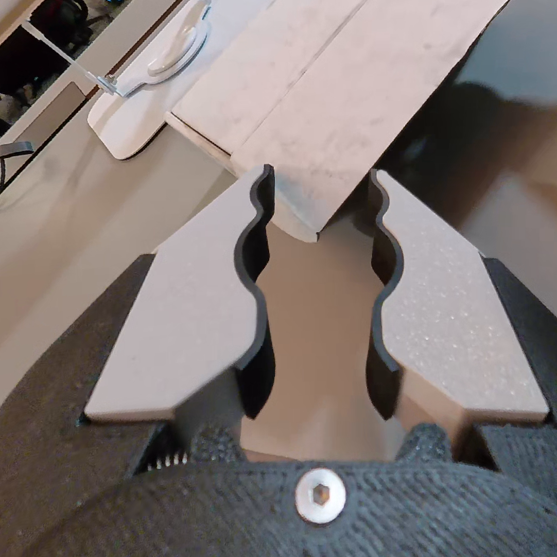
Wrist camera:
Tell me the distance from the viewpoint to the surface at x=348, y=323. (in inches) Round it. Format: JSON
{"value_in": 7}
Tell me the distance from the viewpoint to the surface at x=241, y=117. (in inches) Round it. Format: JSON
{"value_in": 7}
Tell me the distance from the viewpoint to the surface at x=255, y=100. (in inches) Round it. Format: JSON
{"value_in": 7}
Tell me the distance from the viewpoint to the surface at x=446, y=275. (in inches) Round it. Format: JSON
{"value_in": 3}
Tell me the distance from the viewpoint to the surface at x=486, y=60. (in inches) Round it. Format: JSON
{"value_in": 7}
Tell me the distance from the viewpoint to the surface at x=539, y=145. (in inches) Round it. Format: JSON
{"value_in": 6}
